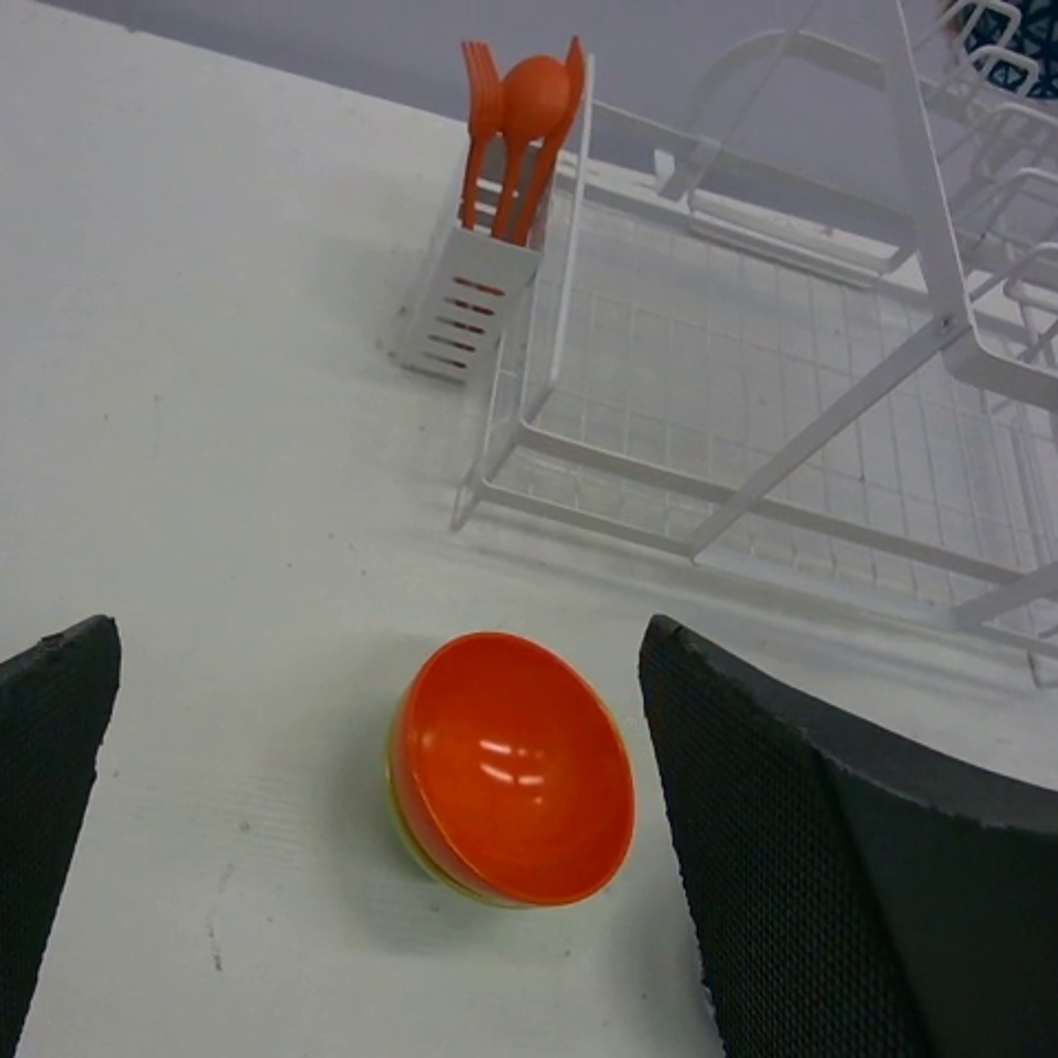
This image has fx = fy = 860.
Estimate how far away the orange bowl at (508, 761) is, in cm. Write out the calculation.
Real size ≈ 11.0 cm
Opposite edges: (513, 635), (513, 904)
Size in pixels = 904 − 635 = 269 px
Depth = focal length × real size ÷ size in pixels = 860 × 11.0 ÷ 269 = 35.2 cm
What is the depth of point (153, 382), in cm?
48.0
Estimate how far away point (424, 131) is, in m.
0.64
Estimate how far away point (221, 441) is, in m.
0.47
